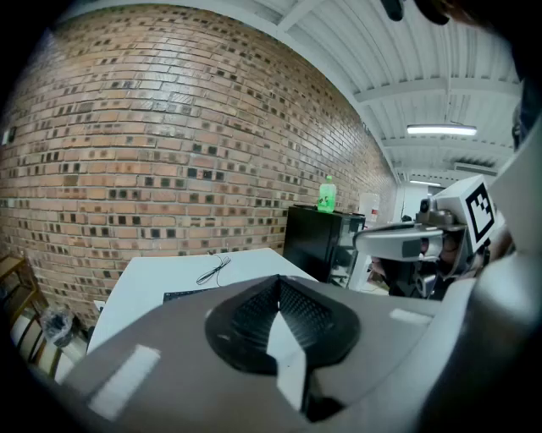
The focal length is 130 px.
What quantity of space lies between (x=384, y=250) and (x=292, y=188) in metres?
0.810

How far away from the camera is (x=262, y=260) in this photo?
67.2cm

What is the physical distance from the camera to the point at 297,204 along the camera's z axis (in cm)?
94.2

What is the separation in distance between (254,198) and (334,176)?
0.892 meters

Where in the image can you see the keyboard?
(179,294)

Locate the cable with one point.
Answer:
(215, 271)

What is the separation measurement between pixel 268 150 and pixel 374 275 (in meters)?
2.113

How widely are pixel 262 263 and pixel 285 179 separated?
0.549 meters

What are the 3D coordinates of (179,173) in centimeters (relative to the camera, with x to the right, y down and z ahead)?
(-43.3, -19.1, 49.9)

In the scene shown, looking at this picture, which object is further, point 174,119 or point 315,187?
point 315,187

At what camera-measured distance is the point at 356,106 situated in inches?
51.33

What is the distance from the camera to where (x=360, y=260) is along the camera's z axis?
1276mm

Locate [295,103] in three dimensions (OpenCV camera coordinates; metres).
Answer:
(0.166, -0.834, 0.767)

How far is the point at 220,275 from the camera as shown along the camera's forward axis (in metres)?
0.483

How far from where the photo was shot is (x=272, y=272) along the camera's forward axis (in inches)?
22.11

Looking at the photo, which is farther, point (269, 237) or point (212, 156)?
point (269, 237)

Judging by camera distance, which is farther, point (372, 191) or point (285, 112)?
point (372, 191)

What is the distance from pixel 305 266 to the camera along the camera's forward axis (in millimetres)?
731

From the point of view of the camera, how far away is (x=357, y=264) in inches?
50.80
